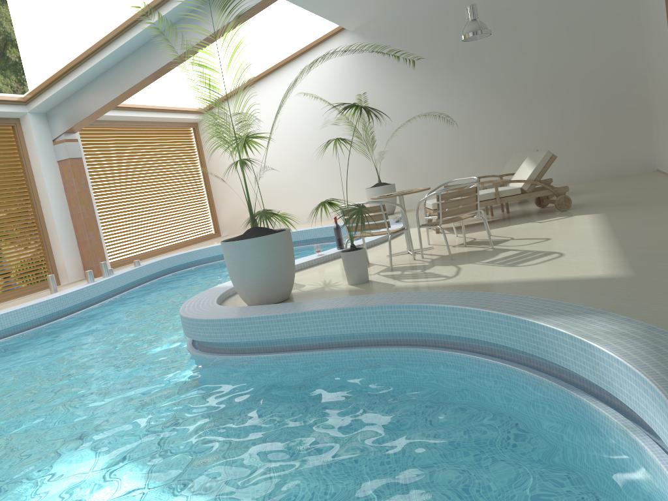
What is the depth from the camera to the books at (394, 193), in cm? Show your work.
Edge pixels: (382, 196), (406, 192)
True size across the view ≈ 28.5 cm
Apparent size = √((406 − 382)² + (196 − 192)²) = 24 px
Focal length ≈ 580 px
Distance = focal length × true size / apparent size = 580 × 28.5 / 24 = 688.8 cm
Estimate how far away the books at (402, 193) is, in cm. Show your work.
Edge pixels: (387, 194), (413, 190)
True size across the view ≈ 30.4 cm
Apparent size = √((413 − 387)² + (194 − 190)²) = 26 px
Distance = focal length × true size / apparent size = 580 × 30.4 / 26 = 678.2 cm
